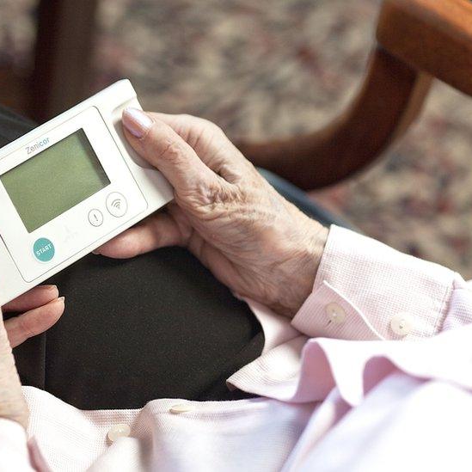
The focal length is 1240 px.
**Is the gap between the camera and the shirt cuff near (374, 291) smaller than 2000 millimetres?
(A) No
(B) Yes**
(B)

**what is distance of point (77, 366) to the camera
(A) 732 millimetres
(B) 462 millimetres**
(A)

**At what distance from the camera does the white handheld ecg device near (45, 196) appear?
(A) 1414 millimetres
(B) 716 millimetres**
(B)

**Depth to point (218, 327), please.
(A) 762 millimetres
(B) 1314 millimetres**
(A)

